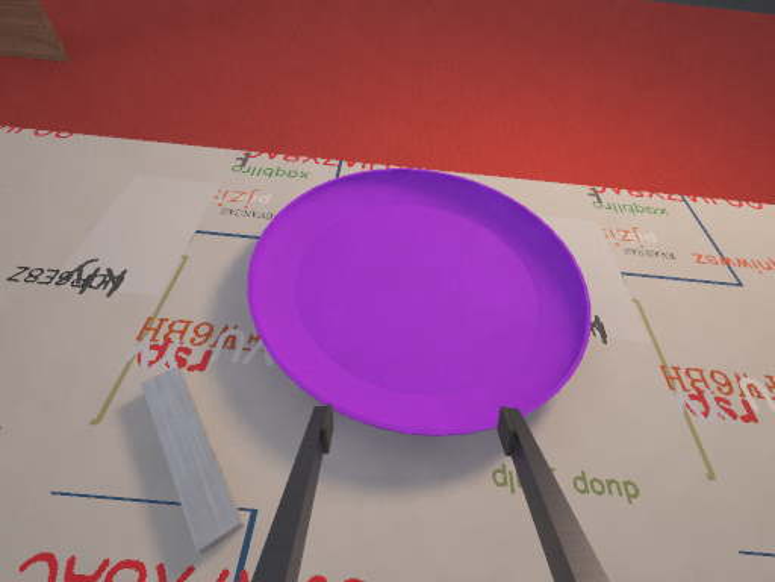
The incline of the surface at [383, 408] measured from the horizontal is 24 deg.
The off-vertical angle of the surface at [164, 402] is 90 deg.
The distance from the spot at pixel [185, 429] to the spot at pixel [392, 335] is 15 cm.
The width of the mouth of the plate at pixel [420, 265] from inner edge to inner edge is 26 cm.
